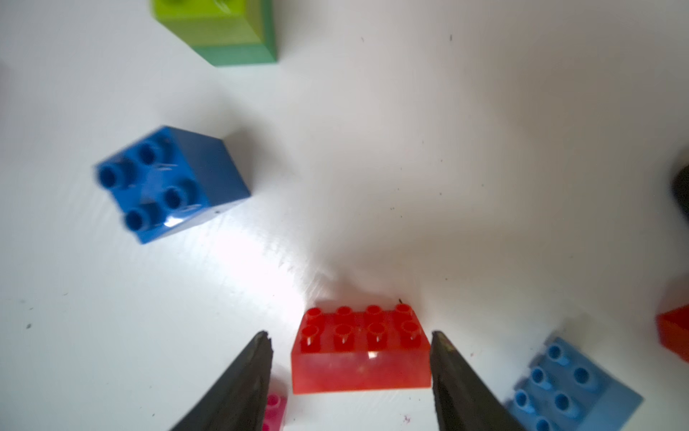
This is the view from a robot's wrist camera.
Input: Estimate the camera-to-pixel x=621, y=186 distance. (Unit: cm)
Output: 13.6 cm, roughly.
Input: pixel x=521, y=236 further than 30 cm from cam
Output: no
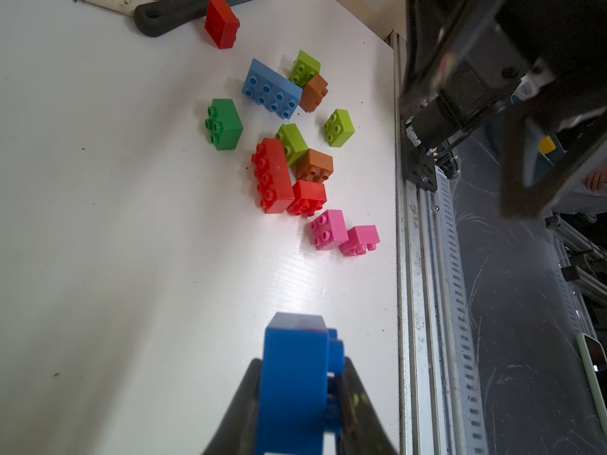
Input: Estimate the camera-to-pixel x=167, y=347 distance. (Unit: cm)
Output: 17.8 cm, roughly.
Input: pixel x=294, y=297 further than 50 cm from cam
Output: no
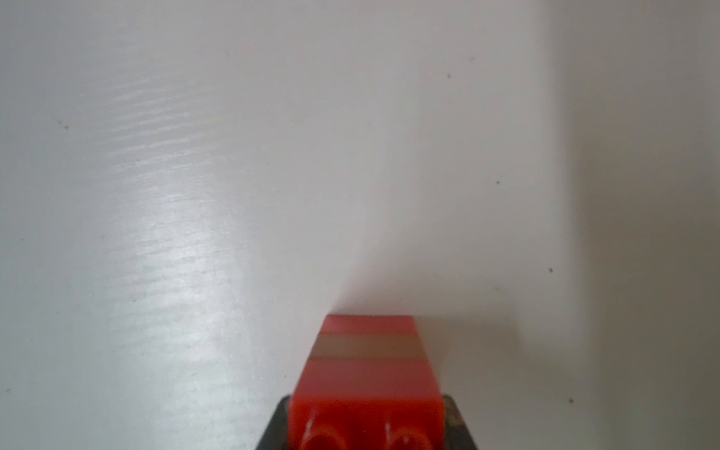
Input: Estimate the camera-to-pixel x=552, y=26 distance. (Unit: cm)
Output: 12.4 cm, roughly.
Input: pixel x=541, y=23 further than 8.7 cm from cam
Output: yes
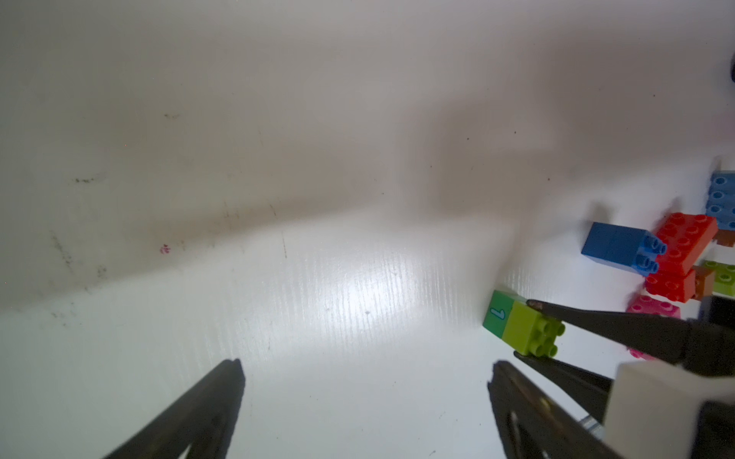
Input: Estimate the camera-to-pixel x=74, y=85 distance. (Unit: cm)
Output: 10.8 cm, roughly.
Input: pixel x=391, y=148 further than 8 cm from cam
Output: yes
